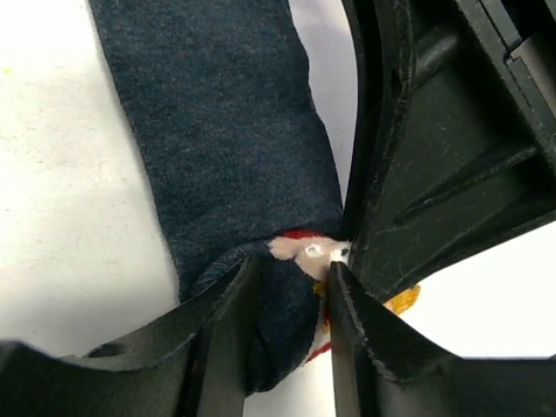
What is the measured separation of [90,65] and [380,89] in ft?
0.309

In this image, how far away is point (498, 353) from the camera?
0.873 feet

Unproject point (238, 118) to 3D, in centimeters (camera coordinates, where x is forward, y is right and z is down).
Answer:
(16.4, -1.4, -3.2)

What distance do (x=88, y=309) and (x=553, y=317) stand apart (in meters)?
0.322

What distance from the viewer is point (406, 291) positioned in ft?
0.511

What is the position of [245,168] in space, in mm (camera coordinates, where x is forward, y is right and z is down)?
(157, -11, -14)

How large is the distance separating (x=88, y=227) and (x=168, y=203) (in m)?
0.024

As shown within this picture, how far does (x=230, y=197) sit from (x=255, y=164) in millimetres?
16

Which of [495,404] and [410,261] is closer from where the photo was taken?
[495,404]

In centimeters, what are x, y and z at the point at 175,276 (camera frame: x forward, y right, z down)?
(15.0, -3.3, 2.2)

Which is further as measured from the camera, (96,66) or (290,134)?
(290,134)

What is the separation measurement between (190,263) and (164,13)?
0.082 meters

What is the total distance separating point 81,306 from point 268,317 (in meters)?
0.054

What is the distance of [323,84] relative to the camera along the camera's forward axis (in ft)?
0.667

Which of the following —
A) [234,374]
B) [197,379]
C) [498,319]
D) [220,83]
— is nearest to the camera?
[197,379]

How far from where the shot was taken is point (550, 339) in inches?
12.31

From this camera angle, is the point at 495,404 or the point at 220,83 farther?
the point at 220,83

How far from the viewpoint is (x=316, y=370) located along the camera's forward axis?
0.592 ft

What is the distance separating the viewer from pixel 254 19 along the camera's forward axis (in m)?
0.173

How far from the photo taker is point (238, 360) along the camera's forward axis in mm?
109

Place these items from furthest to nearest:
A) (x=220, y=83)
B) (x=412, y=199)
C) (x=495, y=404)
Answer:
(x=220, y=83)
(x=412, y=199)
(x=495, y=404)

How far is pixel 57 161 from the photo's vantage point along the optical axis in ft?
0.437

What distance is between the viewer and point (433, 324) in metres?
0.230
